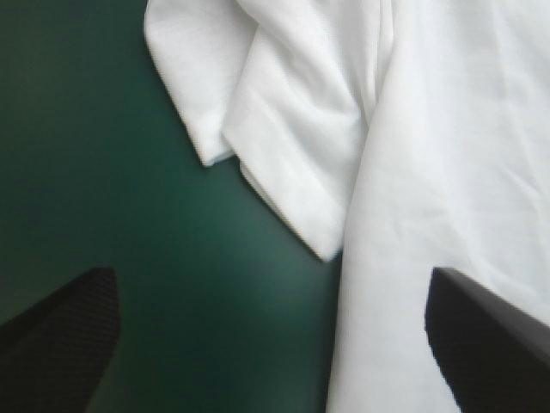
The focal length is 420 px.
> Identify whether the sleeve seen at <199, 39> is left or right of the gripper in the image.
Left
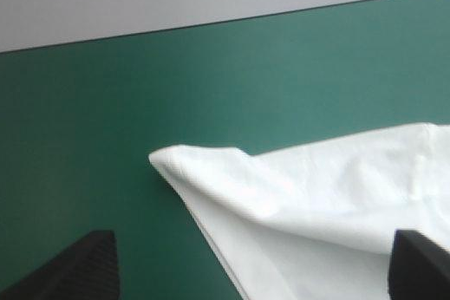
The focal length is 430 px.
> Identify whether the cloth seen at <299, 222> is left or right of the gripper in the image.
Right
